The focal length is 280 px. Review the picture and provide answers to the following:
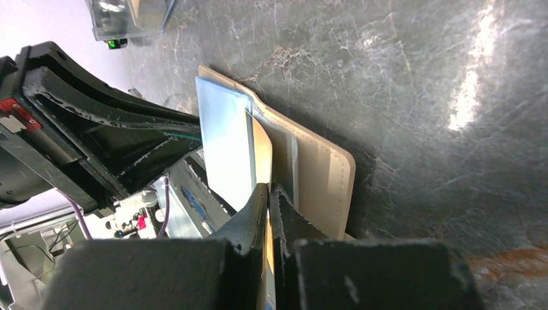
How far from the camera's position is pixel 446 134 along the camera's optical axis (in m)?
0.08

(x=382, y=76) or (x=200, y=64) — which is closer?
(x=382, y=76)

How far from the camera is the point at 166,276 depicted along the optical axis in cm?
3.1

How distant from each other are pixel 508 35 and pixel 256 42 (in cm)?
10.8

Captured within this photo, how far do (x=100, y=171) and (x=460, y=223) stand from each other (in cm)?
20.0

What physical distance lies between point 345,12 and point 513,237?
0.264 feet

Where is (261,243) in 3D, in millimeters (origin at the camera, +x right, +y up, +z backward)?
(-3, -23, -75)

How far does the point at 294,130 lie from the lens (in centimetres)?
13.0

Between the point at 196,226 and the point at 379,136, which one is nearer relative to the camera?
the point at 379,136

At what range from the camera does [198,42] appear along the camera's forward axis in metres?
0.21

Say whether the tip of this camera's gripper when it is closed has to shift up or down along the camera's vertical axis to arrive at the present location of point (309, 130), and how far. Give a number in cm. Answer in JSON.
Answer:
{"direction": "up", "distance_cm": 2.8}

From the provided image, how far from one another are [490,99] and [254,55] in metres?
0.11

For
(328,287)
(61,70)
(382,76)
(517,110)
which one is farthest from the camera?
(61,70)

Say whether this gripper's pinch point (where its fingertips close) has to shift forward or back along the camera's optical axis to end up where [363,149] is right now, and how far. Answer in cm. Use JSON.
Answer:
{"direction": "back", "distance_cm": 4.7}

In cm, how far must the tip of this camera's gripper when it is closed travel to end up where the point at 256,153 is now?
2.7

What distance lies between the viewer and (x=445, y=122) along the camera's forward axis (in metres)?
0.07

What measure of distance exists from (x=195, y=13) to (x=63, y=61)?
0.300 ft

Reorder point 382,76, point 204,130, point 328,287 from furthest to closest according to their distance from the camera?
point 204,130 > point 382,76 > point 328,287

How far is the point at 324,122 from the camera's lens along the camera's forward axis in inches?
4.61

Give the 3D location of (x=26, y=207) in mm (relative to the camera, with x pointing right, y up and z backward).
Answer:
(-645, -135, -726)

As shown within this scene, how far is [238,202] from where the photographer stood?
205 millimetres

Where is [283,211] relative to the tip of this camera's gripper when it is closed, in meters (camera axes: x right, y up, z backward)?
(0.005, -0.003, 0.049)

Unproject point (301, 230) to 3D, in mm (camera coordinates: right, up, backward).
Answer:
(9, -22, -83)

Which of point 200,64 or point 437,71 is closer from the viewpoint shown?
point 437,71

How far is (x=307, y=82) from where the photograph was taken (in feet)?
0.39

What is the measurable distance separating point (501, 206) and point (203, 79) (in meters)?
0.18

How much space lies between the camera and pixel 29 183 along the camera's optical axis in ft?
0.56
